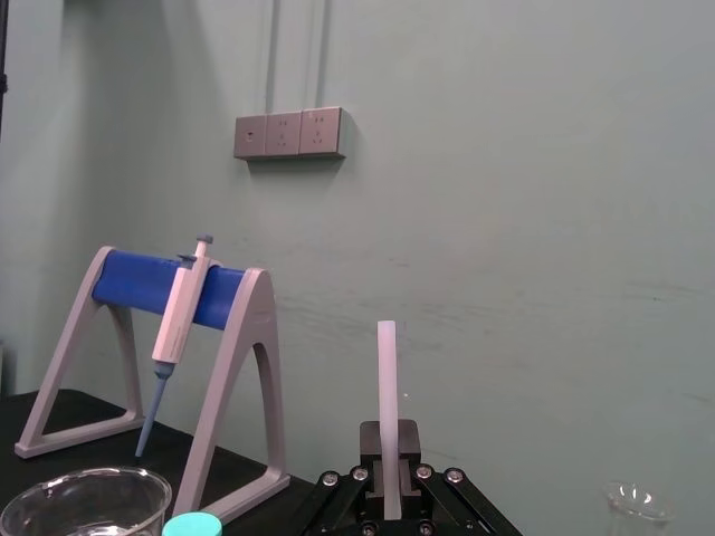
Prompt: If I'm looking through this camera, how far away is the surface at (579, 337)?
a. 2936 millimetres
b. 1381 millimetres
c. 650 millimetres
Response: c. 650 millimetres

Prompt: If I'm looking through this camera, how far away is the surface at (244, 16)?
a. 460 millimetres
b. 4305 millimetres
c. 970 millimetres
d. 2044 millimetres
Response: c. 970 millimetres

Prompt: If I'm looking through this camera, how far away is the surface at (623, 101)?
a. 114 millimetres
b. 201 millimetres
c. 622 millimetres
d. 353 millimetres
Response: c. 622 millimetres

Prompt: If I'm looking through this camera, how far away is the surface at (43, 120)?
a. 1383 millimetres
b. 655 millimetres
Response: a. 1383 millimetres

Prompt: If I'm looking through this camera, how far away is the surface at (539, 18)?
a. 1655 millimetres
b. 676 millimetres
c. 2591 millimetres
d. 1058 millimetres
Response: b. 676 millimetres

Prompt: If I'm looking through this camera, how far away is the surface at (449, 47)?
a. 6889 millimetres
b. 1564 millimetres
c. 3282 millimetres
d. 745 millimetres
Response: d. 745 millimetres

